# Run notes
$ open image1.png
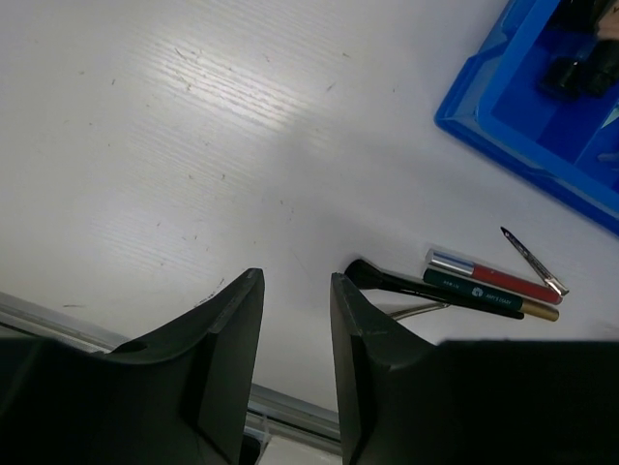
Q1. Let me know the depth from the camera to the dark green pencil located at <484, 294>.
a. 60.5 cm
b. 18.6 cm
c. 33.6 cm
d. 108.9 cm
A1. c

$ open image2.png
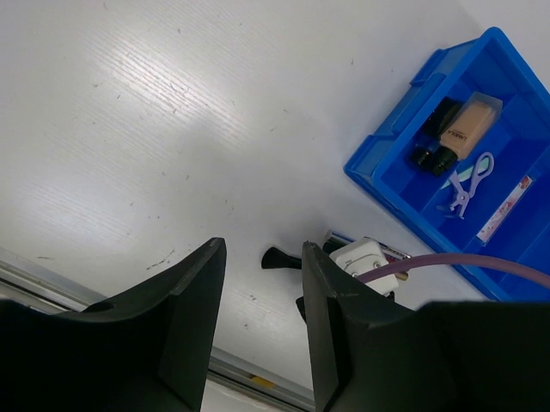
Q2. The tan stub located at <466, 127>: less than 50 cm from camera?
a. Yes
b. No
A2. a

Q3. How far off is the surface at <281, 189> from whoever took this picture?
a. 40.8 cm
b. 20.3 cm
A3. a

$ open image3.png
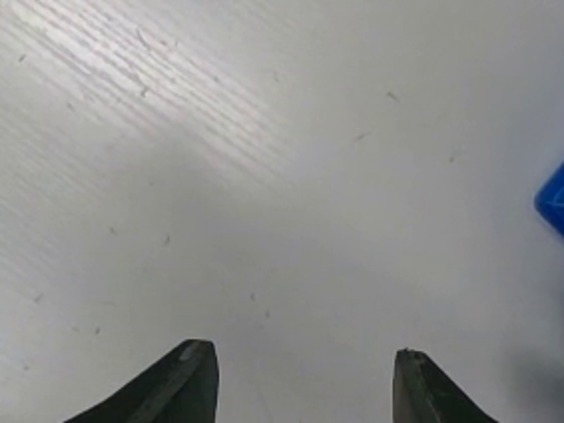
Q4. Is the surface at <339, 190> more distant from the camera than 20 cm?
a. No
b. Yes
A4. b

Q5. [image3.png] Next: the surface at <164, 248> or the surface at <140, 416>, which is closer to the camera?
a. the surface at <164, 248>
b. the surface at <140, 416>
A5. b

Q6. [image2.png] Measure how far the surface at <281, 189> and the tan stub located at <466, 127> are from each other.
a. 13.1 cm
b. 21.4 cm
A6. b

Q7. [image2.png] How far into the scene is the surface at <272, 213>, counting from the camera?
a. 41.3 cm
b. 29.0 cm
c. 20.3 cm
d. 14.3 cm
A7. a

